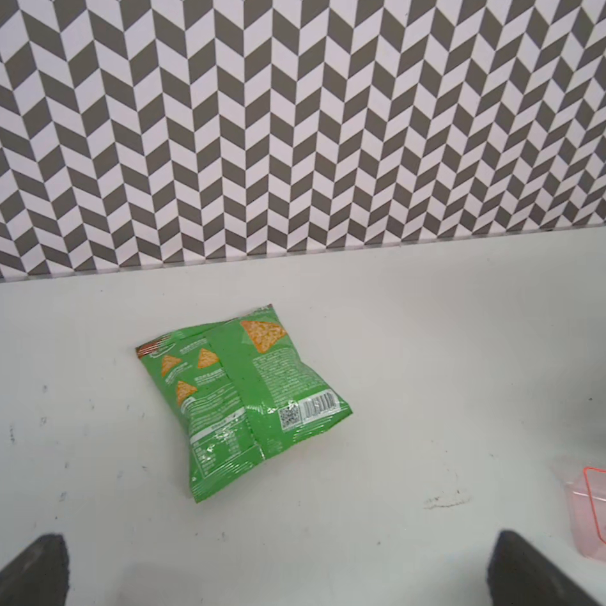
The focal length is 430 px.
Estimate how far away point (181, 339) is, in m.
0.38
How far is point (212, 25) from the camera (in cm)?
36.8
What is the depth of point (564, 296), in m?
0.47
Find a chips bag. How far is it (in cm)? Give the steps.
Pixel: (250, 400)
Opposite edges: (199, 325), (273, 455)
Apparent size = √((273 − 199)² + (455 − 325)²) = 150 px
Real size ≈ 12.2 cm
Distance from the camera = focal length × real size ÷ apparent size = 430 × 12.2 ÷ 150 = 35.0 cm
